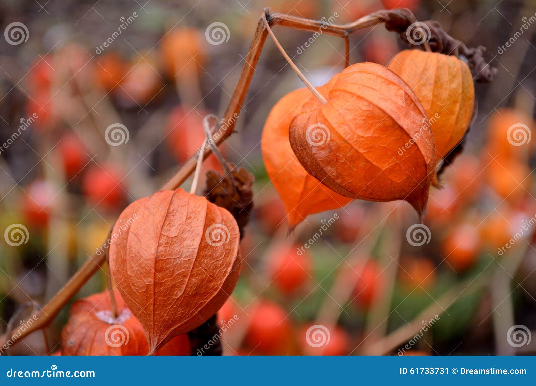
between the brown withered leaf seen at [232, 193] and the dried seed pod seen at [174, 261] which is further from camera
A. the brown withered leaf B. the dried seed pod
A. the brown withered leaf

Report the depth value at the dry plant stem seen at [292, 64].
A. 12.8 cm B. 22.1 cm
B. 22.1 cm

Would the point at [388, 148] be farther from the viewpoint than the point at [92, 323]?
A. Yes B. No
B. No

